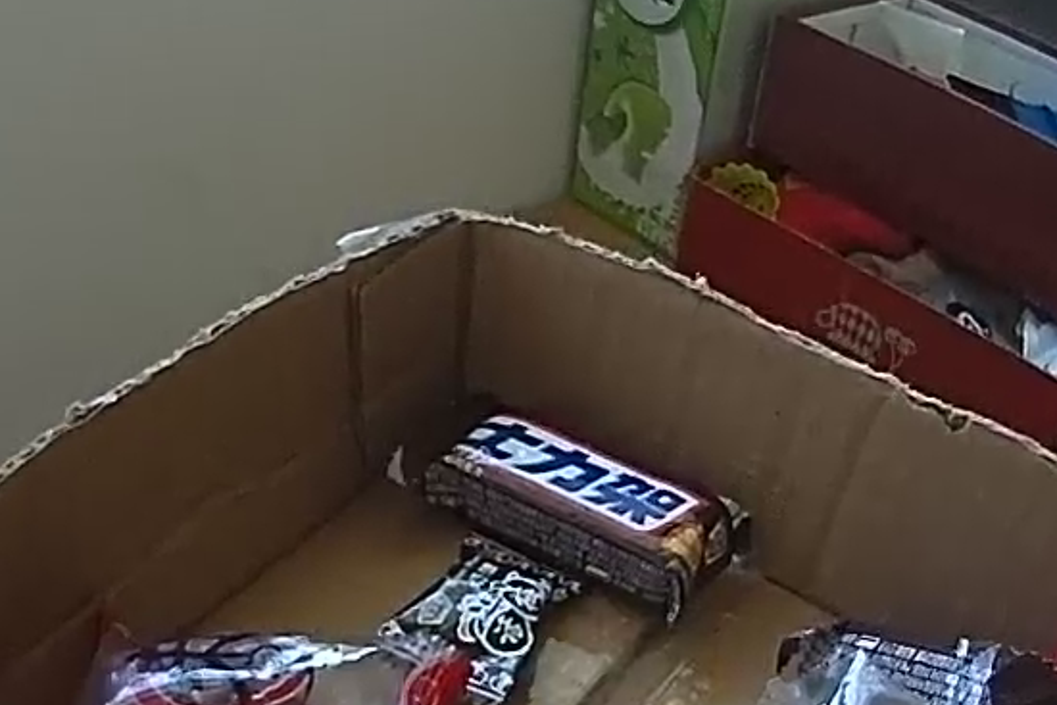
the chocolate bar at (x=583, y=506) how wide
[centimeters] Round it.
about 3 cm
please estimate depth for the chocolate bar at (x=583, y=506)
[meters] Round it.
about 0.25 m
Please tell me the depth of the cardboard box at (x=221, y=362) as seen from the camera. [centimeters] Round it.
about 23 cm
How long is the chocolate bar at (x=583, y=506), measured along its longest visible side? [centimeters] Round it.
about 6 cm
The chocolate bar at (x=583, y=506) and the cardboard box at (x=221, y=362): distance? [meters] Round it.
about 0.08 m
